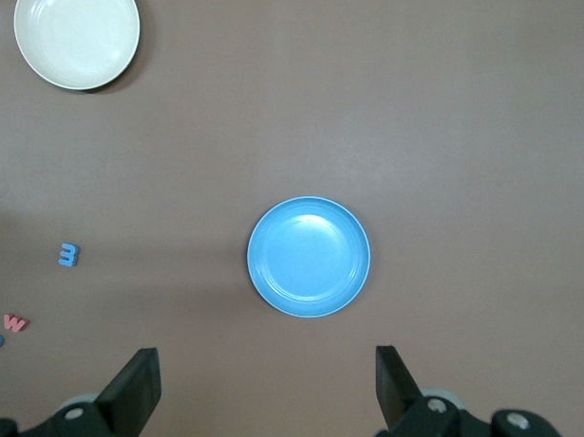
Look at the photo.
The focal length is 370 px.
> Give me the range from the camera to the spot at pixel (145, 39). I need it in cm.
59.1 centimetres
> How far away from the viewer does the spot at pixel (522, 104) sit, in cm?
58.6 centimetres
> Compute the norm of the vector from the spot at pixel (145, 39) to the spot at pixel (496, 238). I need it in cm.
65.9 centimetres
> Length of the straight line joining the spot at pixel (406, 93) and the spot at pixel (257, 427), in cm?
61.7 centimetres
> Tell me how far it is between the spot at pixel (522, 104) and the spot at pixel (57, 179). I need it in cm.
77.3 centimetres
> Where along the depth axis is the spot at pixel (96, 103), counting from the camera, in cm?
59.9 centimetres
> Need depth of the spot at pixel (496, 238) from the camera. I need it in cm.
60.2 centimetres
